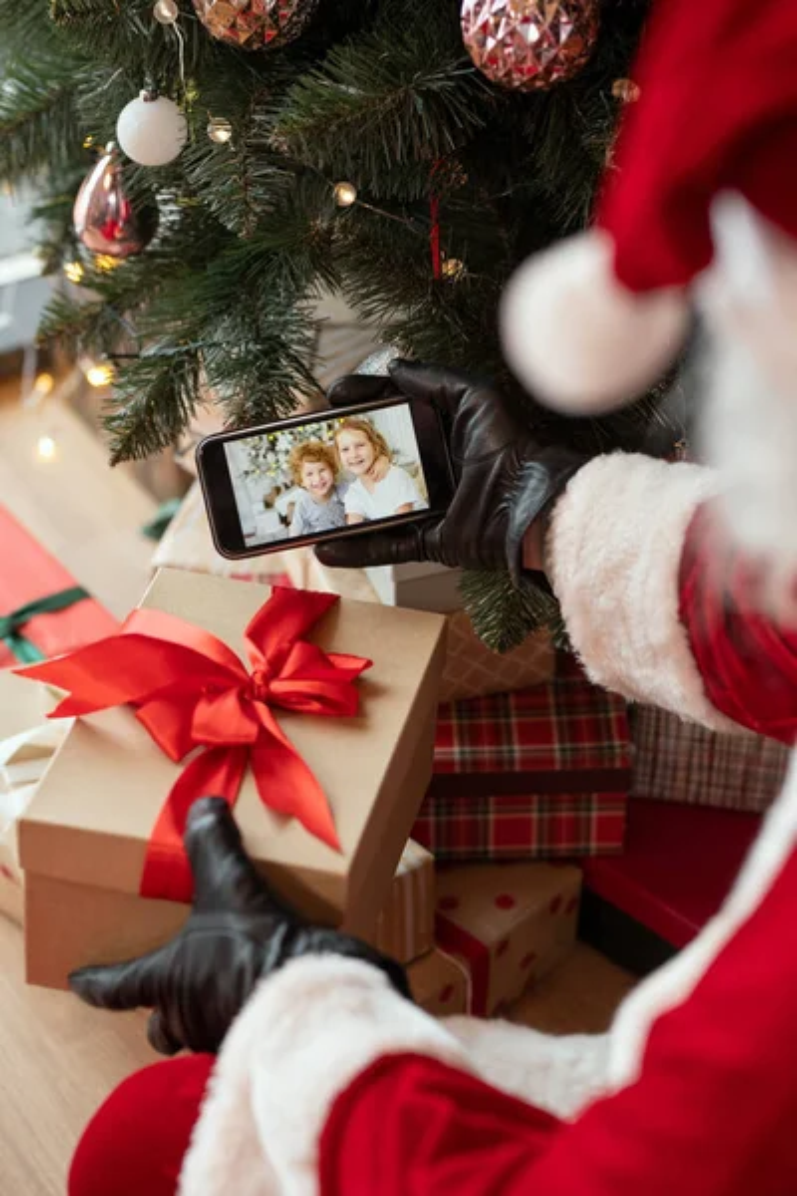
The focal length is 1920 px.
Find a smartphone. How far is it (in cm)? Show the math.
Location: (323, 477)
Edges: (206, 501), (447, 451)
Span in pixels = √((447 - 206)² + (501 - 451)²) = 246 px
Actual span ≈ 13.8 cm
Depth = focal length · actual span / span in pixels = 1920 · 13.8 / 246 = 107.7 cm
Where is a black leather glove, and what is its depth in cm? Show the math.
Location: (218, 945)
Edges: (98, 1005), (277, 901)
Span in pixels = √((277 - 98)² + (1005 - 901)²) = 207 px
Actual span ≈ 10.1 cm
Depth = focal length · actual span / span in pixels = 1920 · 10.1 / 207 = 93.7 cm
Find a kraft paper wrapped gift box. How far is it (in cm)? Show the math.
Location: (140, 778)
Edges: (28, 905), (439, 674)
Span in pixels = √((439 - 28)² + (905 - 674)²) = 471 px
Actual span ≈ 24.1 cm
Depth = focal length · actual span / span in pixels = 1920 · 24.1 / 471 = 98.2 cm
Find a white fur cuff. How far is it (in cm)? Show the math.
Location: (630, 579)
Edges: (612, 455), (650, 704)
Span in pixels = √((650 - 612)² + (704 - 455)²) = 252 px
Actual span ≈ 12.7 cm
Depth = focal length · actual span / span in pixels = 1920 · 12.7 / 252 = 96.8 cm
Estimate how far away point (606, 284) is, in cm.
73.3
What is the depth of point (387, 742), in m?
0.989
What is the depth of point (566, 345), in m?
0.742
